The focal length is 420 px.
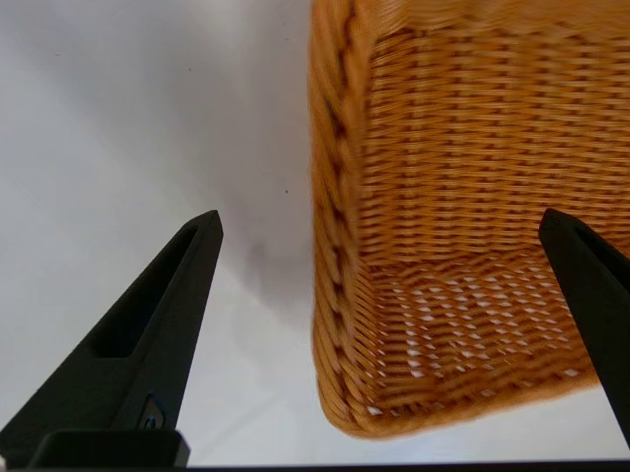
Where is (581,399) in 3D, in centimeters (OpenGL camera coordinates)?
(24.1, -14.9, -35.8)

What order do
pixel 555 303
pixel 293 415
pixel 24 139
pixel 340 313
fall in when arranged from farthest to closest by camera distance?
pixel 293 415 → pixel 555 303 → pixel 24 139 → pixel 340 313

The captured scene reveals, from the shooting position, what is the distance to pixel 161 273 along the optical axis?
9.8cm

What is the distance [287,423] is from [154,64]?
0.754 feet

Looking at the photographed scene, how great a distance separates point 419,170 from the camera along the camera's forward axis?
21.1 cm

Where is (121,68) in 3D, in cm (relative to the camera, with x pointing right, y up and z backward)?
(-7.6, 6.6, -17.5)

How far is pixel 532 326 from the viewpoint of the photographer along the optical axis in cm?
20.3

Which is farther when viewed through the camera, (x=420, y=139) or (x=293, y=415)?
(x=293, y=415)

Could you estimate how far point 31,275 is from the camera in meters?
0.205

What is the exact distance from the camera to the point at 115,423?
2.63 inches

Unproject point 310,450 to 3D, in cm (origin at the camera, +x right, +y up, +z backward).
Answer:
(-0.3, -15.5, -30.4)

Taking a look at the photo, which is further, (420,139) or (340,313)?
(420,139)

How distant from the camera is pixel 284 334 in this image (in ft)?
0.830

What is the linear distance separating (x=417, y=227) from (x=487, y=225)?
1.70 inches

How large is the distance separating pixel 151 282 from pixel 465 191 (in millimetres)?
174

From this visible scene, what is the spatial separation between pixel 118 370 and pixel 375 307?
15.3 cm

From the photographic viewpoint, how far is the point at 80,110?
7.06 inches

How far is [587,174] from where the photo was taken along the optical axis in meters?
0.228

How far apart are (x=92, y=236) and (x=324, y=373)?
124 mm

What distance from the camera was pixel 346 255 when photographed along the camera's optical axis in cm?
14.6

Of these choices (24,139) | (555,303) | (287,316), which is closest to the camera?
(24,139)

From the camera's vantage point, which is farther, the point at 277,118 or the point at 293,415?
the point at 293,415
